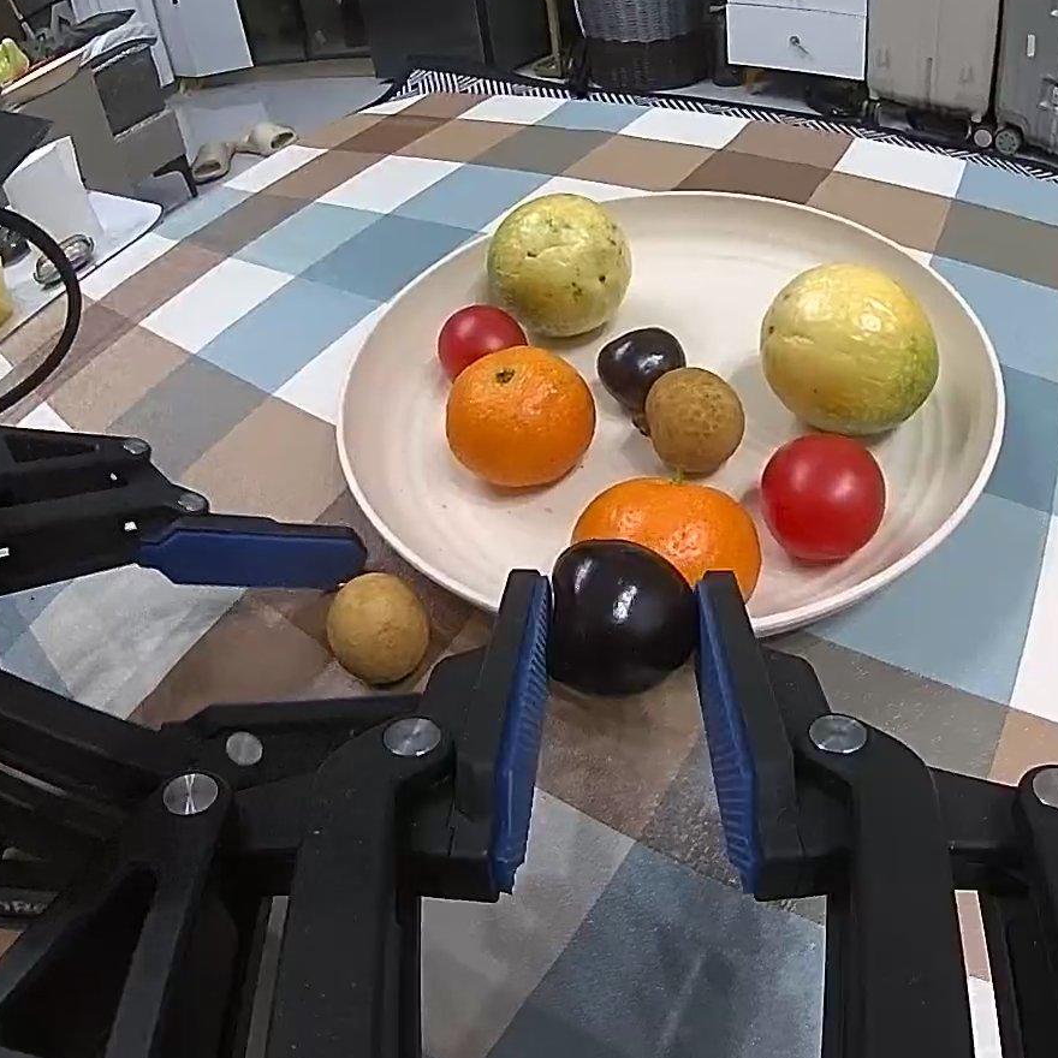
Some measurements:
Prompt: Considering only width, is the red tomato @ (821,488) narrow enough to pass between fingers opened to 0.06 m? Write 1 for yes and 0 for no.
Response: 1

Prompt: Which way, closer to the camera or farther from it, must the plate @ (714,260) be carried to arrive at the red tomato @ (821,488)?
Response: Closer.

Prompt: Answer up or down. In the frame, which way is the red tomato @ (821,488) from the plate @ (714,260)?
Response: Down.

